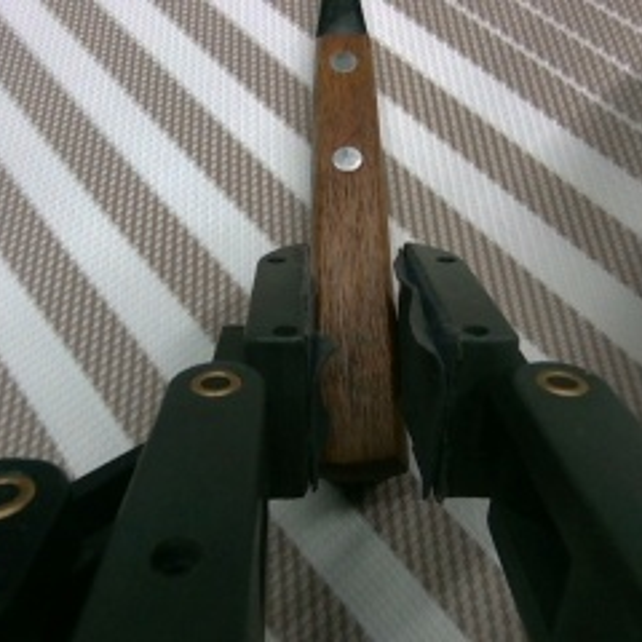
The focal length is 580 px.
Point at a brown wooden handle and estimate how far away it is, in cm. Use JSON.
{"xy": [362, 458], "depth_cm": 8.9}
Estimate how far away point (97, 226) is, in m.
0.125
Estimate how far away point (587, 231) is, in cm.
11.9
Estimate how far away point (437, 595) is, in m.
0.093
